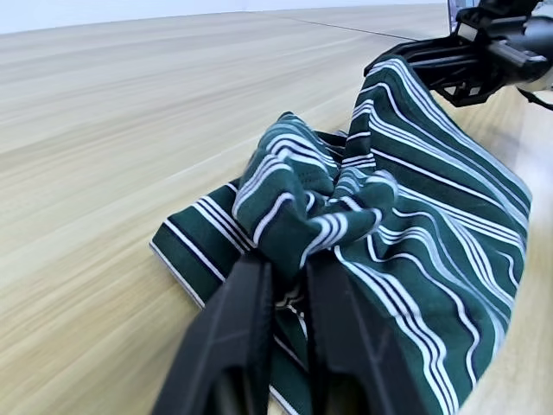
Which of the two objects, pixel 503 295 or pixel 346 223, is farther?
pixel 503 295

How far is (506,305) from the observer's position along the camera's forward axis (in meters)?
0.140

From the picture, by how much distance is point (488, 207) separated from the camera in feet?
0.541

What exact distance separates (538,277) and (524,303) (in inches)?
1.30

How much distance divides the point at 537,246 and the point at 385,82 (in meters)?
0.166

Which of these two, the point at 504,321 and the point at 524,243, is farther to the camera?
the point at 524,243

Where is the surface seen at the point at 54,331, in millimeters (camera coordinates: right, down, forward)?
(-112, 53, 129)

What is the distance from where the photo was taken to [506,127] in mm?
340

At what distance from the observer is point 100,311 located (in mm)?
136

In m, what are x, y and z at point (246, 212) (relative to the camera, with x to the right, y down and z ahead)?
(-0.012, -0.004, 0.089)

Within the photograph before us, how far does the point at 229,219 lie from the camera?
0.129 metres

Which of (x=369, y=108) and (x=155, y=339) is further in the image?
(x=369, y=108)

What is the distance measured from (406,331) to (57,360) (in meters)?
0.158

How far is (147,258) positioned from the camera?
158 mm

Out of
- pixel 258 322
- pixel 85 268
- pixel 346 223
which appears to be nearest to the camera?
pixel 258 322

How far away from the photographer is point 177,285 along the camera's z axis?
0.471 feet

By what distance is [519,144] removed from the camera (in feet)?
1.015

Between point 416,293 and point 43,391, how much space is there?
0.557 feet

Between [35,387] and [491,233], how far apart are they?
24.9 centimetres

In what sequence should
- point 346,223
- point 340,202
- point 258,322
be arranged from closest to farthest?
point 258,322 < point 346,223 < point 340,202

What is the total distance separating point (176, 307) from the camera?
0.138 meters

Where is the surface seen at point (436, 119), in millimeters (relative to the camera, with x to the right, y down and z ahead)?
(100, -67, 169)

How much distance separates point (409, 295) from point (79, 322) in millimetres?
162
